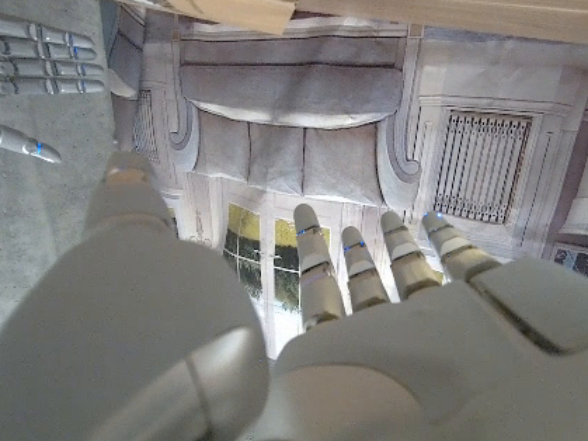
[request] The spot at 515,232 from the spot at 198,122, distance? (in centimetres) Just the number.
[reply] 81.0
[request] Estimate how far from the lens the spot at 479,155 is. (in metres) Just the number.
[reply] 0.569
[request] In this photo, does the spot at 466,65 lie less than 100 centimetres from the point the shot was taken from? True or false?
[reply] True
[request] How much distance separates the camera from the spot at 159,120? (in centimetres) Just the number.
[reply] 94.3
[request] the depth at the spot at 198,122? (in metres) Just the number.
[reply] 0.893
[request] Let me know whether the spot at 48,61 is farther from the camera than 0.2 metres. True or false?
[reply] True
